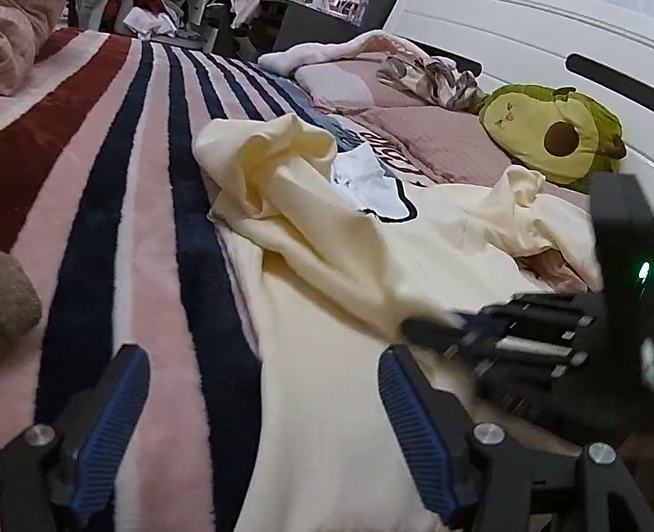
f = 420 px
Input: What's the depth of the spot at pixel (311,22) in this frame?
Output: In camera coordinates, the spot at pixel (311,22) has a depth of 1.470 m.
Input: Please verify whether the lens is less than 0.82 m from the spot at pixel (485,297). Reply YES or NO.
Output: YES.
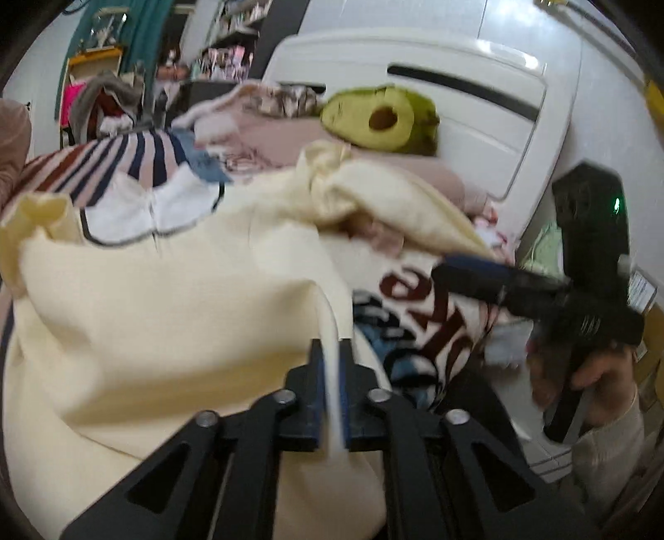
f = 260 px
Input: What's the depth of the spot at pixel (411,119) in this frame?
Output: In camera coordinates, the spot at pixel (411,119) has a depth of 0.546 m.
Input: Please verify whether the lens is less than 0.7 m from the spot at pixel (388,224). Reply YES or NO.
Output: YES.
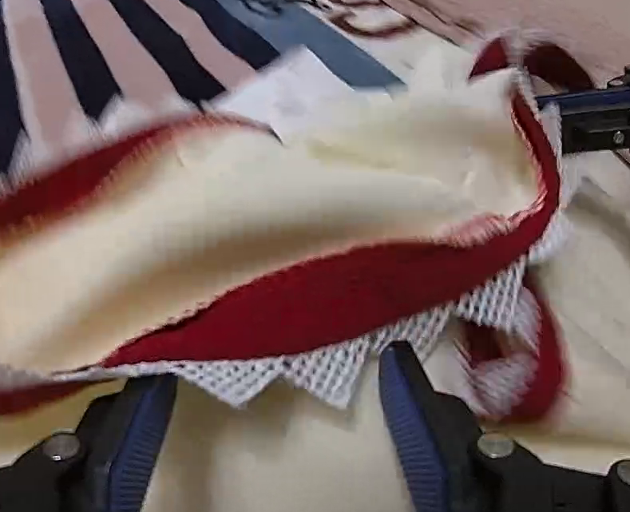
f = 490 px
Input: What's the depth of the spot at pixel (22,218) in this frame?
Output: In camera coordinates, the spot at pixel (22,218) has a depth of 0.154 m.
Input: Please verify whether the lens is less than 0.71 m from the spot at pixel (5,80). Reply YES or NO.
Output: YES.
